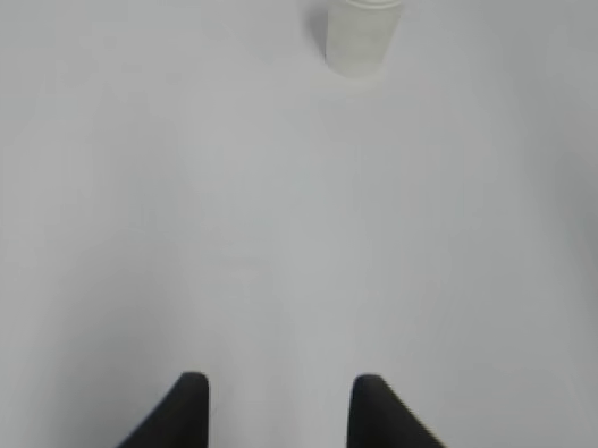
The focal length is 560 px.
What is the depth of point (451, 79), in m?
0.50
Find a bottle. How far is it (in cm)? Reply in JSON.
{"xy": [362, 25], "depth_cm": 44.9}
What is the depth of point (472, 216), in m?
0.43
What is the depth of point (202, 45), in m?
0.51
